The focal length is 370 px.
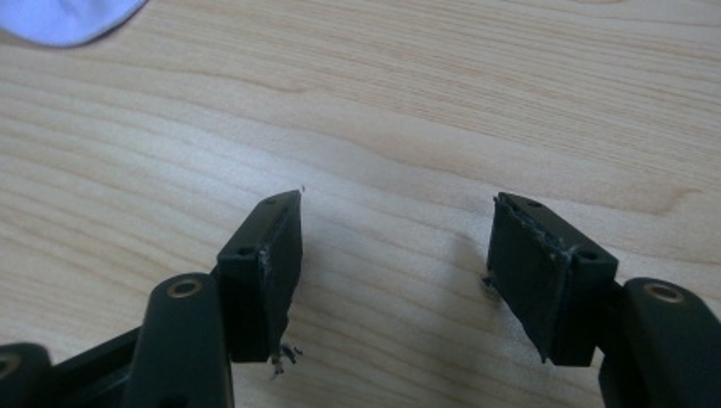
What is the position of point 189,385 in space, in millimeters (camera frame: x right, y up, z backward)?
(-22, -24, -48)

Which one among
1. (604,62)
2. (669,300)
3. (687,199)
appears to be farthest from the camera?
(604,62)

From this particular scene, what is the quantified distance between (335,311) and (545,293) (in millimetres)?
55

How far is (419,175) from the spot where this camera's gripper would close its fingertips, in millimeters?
21

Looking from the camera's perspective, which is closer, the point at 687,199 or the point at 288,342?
the point at 288,342

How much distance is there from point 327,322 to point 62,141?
0.109 m

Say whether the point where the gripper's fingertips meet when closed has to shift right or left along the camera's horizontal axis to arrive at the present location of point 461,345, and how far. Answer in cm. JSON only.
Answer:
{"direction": "right", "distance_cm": 1.9}

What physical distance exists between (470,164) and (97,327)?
120 mm

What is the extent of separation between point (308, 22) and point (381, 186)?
0.262 feet

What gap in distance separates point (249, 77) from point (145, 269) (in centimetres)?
7.6

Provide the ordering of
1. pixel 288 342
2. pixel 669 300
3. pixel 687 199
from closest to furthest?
1. pixel 669 300
2. pixel 288 342
3. pixel 687 199

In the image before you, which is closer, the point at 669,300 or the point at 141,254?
the point at 669,300

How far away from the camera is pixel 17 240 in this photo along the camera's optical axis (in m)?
0.110

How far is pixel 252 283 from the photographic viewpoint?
0.066 meters

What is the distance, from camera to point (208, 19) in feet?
0.492

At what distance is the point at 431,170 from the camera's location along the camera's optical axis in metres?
0.122

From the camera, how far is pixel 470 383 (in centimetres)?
9.6

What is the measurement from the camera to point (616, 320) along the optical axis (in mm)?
64

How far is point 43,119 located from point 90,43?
37 mm

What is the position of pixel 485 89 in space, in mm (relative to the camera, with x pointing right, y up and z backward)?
(47, 43, -138)

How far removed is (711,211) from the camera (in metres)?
0.118

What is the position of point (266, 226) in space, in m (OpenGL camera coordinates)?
(-0.019, -0.005, -0.075)

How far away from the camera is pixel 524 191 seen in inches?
4.72

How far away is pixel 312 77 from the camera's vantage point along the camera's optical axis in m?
0.138

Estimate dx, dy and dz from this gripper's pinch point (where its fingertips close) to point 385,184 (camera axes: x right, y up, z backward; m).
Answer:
(-0.001, 0.013, -0.007)

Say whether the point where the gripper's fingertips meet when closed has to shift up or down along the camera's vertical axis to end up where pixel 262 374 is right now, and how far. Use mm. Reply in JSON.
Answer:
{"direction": "down", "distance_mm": 38}

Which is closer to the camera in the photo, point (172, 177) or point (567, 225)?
point (567, 225)
